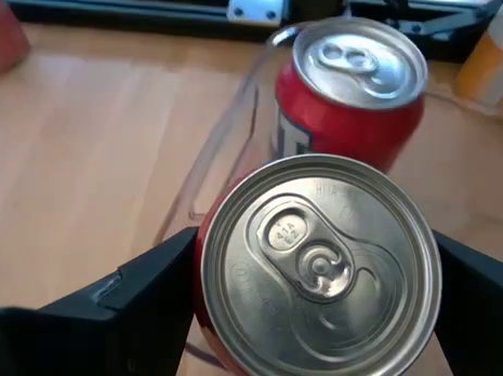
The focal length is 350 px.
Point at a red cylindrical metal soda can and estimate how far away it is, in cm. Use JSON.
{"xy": [351, 88], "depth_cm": 13.8}
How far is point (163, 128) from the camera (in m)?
0.26
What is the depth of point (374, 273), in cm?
8.1
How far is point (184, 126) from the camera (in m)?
0.26
